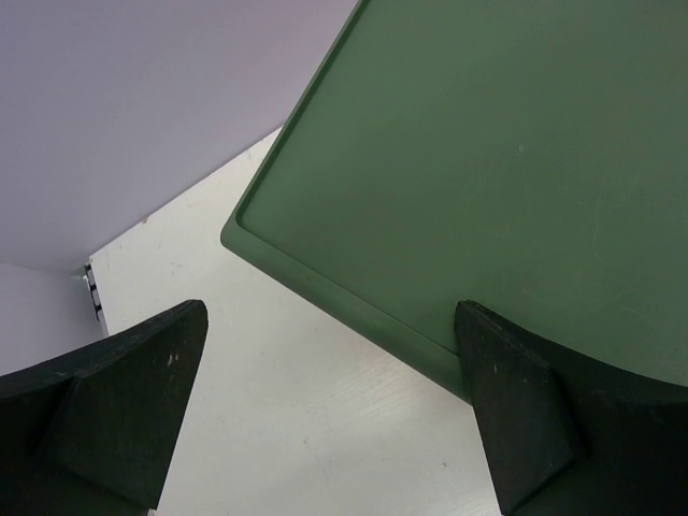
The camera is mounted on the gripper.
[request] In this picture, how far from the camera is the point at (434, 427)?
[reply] about 34.8 centimetres
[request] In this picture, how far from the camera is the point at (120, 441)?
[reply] about 9.6 centimetres
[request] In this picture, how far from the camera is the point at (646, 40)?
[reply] about 15.4 centimetres
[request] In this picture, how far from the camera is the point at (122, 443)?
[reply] about 9.7 centimetres
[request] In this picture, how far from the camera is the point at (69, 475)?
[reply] about 7.9 centimetres
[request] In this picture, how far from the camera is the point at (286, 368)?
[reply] about 40.0 centimetres
